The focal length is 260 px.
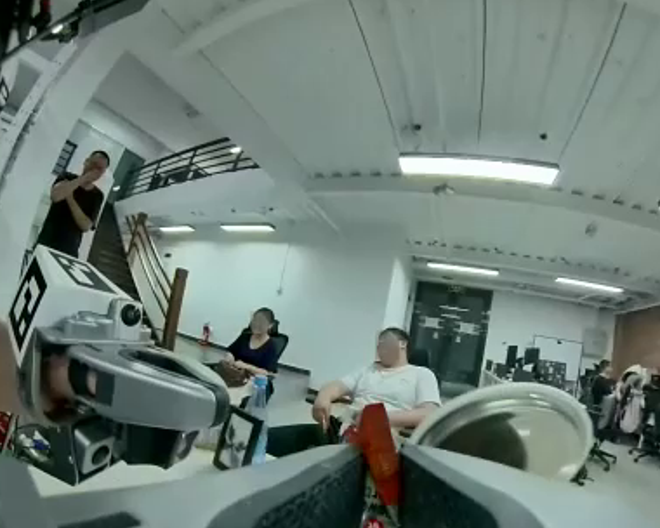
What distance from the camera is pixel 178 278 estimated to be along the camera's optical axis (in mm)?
3975

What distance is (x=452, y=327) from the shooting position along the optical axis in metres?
4.570

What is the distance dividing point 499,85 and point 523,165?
590mm

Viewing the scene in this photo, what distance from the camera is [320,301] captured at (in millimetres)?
4289

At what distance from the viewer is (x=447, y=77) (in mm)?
1572

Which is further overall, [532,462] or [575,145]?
[575,145]

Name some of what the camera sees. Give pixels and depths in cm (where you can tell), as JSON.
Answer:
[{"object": "red tea bag", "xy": [376, 462]}, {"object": "kettle", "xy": [516, 431], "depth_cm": 10.9}]

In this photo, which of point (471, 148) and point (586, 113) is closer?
point (586, 113)

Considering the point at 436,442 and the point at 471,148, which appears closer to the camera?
the point at 436,442

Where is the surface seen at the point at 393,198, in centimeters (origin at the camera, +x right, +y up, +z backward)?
(80.8, 87.7, -340.9)

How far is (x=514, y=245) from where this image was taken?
11.467ft

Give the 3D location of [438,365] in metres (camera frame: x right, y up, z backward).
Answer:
(2.065, -1.938, -4.463)

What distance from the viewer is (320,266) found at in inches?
175.87

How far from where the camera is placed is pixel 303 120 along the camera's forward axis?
2.464 meters

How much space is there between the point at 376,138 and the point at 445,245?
2631mm

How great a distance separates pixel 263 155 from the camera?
279.6 cm

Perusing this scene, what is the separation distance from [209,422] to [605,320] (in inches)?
238.43

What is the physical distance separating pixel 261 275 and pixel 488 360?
4.552 meters
